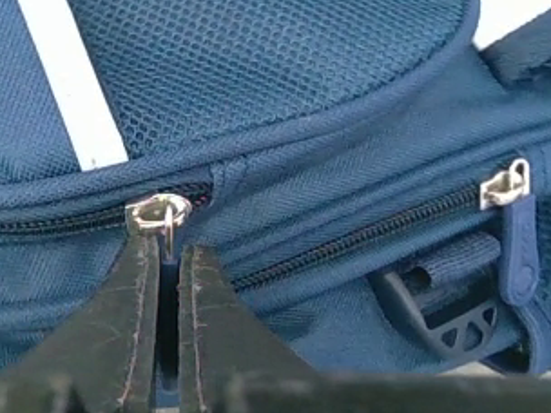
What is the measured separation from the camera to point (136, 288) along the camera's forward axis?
0.109 meters

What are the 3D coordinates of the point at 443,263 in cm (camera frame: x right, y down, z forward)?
(4.0, 1.4, 18.0)

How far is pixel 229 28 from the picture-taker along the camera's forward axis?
5.88 inches

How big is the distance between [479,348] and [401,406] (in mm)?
162

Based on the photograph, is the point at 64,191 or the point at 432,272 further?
the point at 432,272

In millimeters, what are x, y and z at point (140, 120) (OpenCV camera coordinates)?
(-27, -17, 140)

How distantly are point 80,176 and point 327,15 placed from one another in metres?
0.064

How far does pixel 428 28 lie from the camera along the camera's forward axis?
6.23 inches

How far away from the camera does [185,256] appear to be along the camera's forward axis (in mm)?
126

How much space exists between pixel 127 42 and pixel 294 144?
41mm

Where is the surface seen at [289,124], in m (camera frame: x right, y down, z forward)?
(0.002, -0.017, 0.145)

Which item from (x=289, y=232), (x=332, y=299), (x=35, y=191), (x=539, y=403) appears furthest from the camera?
(x=332, y=299)

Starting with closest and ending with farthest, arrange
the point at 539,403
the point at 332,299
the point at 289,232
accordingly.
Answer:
the point at 539,403 < the point at 289,232 < the point at 332,299

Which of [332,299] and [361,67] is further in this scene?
[332,299]

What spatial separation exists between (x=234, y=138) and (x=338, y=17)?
0.123 ft

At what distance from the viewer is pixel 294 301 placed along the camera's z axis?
16.9 centimetres

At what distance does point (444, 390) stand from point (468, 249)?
151 mm

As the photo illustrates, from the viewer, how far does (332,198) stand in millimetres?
160

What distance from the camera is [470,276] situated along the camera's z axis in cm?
18.7

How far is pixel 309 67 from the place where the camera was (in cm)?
14.9

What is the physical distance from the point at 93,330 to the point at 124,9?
0.081 metres

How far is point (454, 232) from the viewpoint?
179mm

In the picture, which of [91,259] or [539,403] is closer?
[539,403]
